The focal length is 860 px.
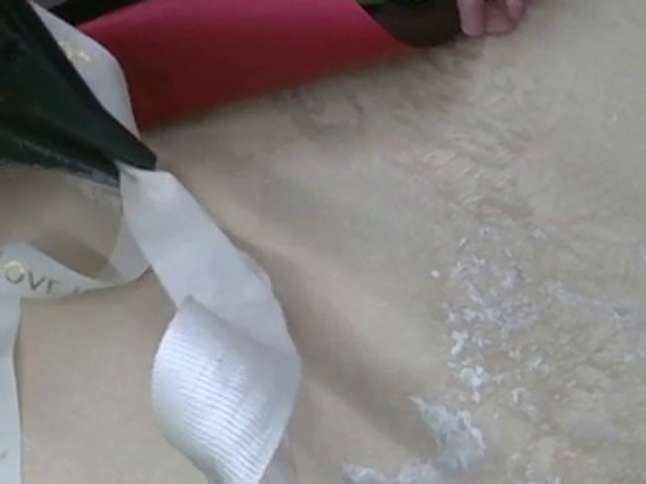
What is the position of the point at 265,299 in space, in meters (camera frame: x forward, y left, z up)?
(0.261, 0.018, -0.018)

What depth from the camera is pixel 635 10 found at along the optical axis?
1.152 ft

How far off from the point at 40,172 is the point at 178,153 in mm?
72

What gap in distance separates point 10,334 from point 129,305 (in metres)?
0.061

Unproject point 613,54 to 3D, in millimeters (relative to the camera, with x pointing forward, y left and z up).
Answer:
(348, -111, 72)

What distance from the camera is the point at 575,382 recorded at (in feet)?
1.029

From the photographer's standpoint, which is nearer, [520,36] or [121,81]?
[121,81]

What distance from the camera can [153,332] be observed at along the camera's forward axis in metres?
0.363

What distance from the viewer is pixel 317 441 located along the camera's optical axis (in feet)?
1.083

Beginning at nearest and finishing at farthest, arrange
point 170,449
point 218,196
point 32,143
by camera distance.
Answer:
1. point 32,143
2. point 170,449
3. point 218,196

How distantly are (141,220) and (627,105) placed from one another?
0.618ft

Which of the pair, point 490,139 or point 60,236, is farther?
point 60,236

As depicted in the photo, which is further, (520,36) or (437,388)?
(520,36)

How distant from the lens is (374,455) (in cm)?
32.3

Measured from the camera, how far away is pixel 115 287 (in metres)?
0.374

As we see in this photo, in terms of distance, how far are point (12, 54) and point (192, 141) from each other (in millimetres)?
136

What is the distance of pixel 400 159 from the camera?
35.8cm

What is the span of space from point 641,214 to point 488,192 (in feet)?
0.183

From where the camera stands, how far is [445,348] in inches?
12.96

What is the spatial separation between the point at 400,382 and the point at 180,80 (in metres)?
0.151

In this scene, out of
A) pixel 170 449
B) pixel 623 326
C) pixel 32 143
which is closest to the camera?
pixel 32 143

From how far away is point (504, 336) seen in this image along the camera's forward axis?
325mm

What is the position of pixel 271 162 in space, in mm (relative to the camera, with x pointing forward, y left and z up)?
(372, 23, 33)
